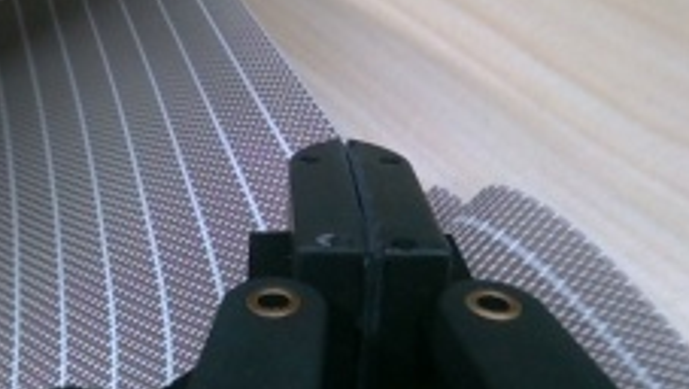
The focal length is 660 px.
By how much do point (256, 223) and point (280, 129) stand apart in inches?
1.30

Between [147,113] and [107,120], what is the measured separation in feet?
0.043

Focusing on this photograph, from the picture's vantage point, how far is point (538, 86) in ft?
0.672

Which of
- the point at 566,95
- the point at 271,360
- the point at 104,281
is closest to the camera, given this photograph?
the point at 271,360

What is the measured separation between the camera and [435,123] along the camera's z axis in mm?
200

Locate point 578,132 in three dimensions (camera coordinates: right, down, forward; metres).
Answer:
(0.066, -0.018, 0.196)

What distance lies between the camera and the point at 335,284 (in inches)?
3.30

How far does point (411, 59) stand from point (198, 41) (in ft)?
0.238

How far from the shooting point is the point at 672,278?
6.87 inches

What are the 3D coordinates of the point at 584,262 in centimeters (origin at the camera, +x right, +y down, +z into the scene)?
(6.0, 1.7, 17.7)

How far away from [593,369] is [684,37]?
0.178 metres

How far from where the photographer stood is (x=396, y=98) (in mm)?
206

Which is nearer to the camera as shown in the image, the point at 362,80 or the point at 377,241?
the point at 377,241

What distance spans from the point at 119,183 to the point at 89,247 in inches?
0.85

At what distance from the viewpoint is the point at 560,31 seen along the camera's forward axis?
0.706 ft

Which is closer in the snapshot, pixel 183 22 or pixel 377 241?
pixel 377 241

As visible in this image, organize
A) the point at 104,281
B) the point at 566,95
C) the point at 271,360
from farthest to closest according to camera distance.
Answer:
the point at 566,95, the point at 104,281, the point at 271,360

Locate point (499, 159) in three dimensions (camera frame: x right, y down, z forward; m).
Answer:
(0.043, -0.010, 0.193)

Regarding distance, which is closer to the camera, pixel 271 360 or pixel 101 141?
pixel 271 360

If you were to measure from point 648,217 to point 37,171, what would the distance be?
17.7 centimetres

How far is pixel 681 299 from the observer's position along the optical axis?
17.2 cm

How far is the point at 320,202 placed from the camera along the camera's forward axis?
0.095 metres

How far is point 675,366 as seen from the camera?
0.513ft
